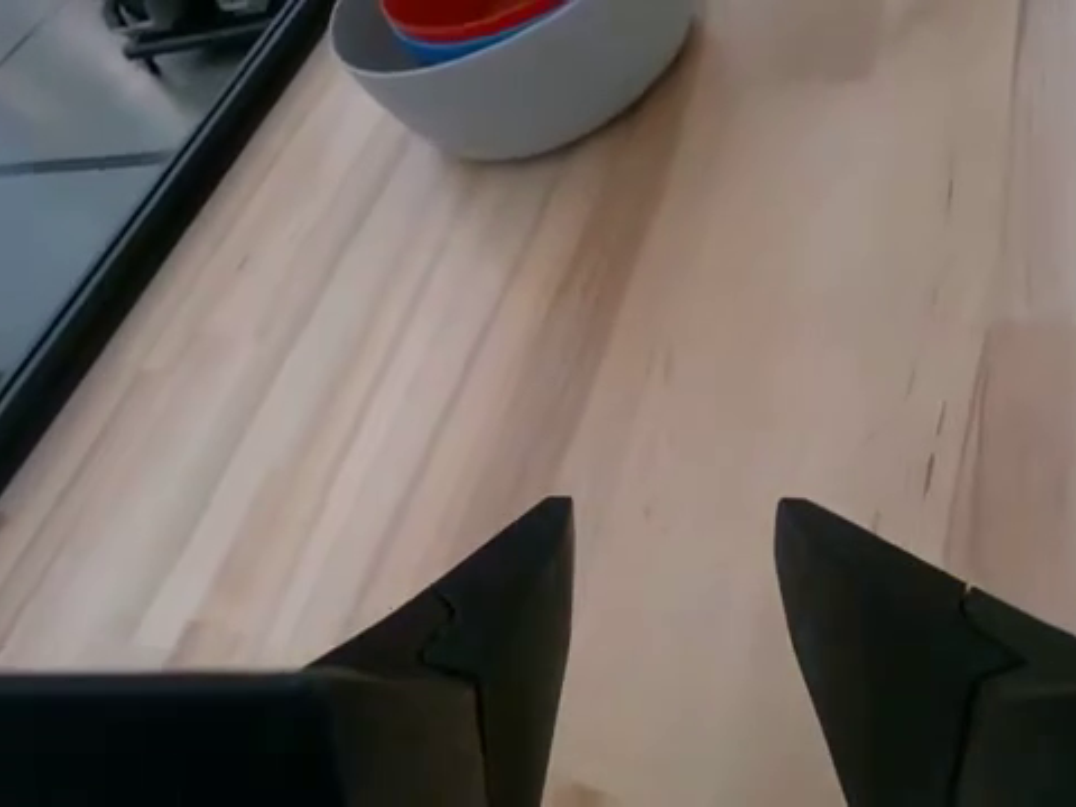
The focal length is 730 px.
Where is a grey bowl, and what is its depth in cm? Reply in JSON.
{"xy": [518, 81], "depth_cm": 26.6}
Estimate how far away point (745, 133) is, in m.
0.27
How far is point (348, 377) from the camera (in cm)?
28.2
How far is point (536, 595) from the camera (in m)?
0.08
